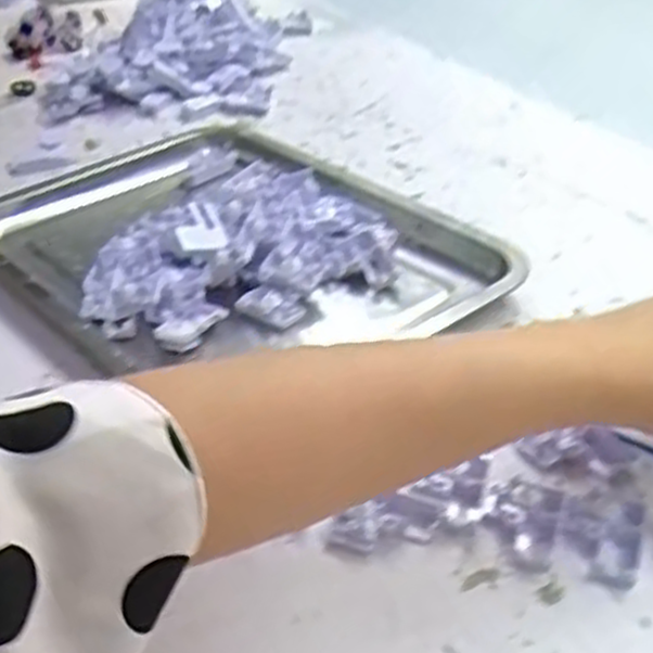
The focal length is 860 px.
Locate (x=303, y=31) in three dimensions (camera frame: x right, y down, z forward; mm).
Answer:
(-29, -326, 1018)

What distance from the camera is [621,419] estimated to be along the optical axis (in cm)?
35.2

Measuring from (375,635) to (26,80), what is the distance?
0.749m

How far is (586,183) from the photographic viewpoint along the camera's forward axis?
0.701 m

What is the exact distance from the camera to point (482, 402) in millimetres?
321

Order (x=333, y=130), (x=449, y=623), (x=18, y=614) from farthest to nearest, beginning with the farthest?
(x=333, y=130)
(x=449, y=623)
(x=18, y=614)

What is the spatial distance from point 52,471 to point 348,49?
0.798m

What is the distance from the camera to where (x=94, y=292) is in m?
0.557

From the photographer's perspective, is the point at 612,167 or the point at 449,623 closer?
the point at 449,623

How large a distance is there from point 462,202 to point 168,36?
384 mm

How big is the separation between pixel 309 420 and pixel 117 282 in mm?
274

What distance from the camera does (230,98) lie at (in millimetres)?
845

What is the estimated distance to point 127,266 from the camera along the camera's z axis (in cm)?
55.5

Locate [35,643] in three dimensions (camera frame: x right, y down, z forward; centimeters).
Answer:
(-9.2, 9.9, 25.6)

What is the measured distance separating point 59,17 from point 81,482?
0.918 m

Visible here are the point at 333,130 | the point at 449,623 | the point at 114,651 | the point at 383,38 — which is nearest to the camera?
the point at 114,651

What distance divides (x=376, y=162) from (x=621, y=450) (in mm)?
373

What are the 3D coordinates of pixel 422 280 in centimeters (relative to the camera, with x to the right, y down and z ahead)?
(6.1, -2.8, 57.0)

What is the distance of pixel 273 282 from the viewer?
552 millimetres

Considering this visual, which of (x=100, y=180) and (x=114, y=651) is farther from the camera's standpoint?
(x=100, y=180)

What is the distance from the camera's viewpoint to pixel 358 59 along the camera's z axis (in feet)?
3.109

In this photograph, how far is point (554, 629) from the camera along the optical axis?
0.357 metres
